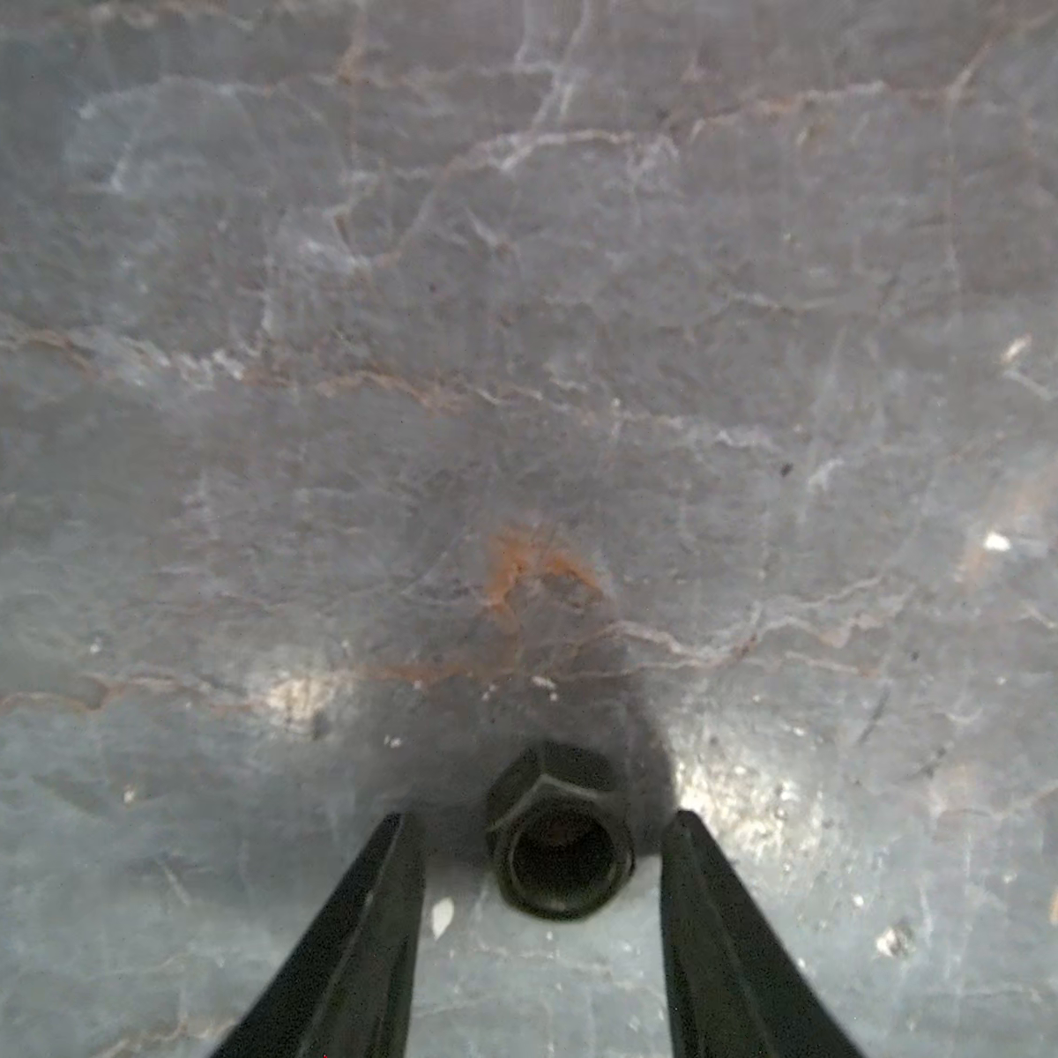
<question>Quick check: the black nut at 556,835 wider than 0.38 in?</question>
<answer>Yep.</answer>
